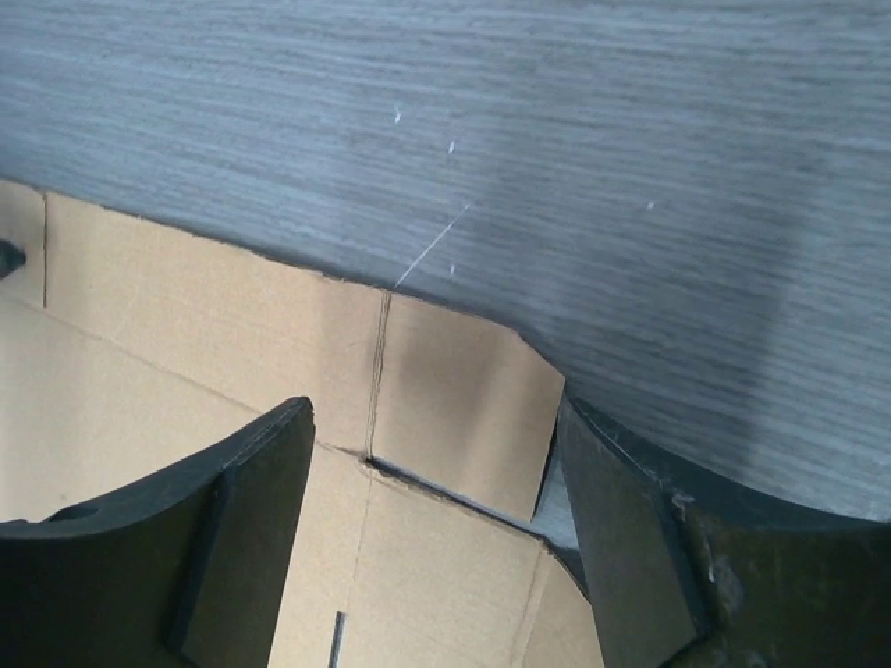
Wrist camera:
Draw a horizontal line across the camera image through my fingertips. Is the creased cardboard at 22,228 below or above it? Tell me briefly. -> The creased cardboard at 22,228 appears above the fingertips in the camera image.
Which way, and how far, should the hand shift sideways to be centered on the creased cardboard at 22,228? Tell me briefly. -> Roughly 0.201 m to the left.
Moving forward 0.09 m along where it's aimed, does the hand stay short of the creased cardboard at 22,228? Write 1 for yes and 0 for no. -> 1
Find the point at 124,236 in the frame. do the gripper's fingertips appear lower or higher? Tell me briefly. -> In the frame, the gripper's fingertips appear lower than the point at 124,236.
